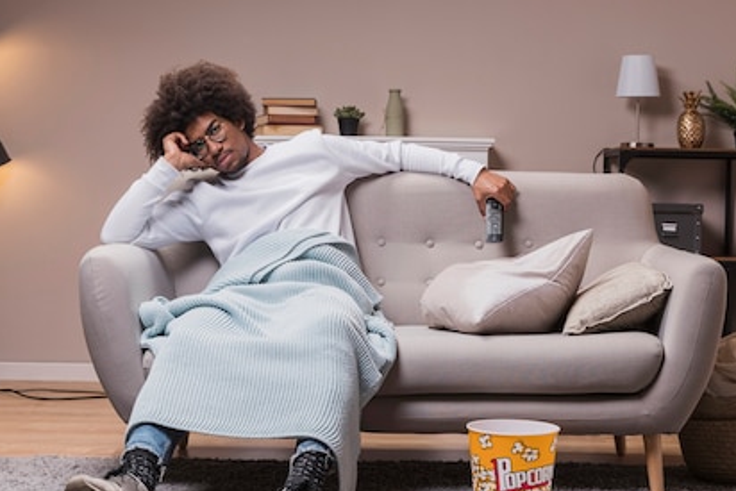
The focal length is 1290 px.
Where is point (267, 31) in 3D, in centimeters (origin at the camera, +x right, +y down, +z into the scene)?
(-37, -80, 477)

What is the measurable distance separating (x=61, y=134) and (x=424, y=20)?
141cm

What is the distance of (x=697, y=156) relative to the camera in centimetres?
456

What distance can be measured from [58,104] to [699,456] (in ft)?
9.25

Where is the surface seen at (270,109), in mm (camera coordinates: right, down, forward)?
(-347, -484, 4589)

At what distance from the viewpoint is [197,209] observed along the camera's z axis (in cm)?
315

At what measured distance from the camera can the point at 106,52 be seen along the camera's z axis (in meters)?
4.78

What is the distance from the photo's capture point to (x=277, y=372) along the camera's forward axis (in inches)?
97.5

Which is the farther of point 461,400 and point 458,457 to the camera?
point 458,457

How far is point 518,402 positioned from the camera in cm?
279

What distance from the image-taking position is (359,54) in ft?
15.6

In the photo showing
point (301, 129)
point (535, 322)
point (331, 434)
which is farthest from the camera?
point (301, 129)

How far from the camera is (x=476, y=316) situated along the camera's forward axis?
2.84m

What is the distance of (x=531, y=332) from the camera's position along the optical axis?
2904 millimetres

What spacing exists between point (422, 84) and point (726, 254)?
1.29 m

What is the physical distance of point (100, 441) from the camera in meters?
3.48

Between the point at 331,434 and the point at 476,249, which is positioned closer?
the point at 331,434

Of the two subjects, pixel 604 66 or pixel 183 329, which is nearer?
pixel 183 329

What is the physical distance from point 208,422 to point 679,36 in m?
2.97

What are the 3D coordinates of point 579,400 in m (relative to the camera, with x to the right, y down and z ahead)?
(0.46, 0.34, 2.80)

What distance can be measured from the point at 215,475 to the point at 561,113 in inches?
91.5

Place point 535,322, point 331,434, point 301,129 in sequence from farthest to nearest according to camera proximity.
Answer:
1. point 301,129
2. point 535,322
3. point 331,434

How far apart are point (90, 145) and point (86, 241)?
359mm
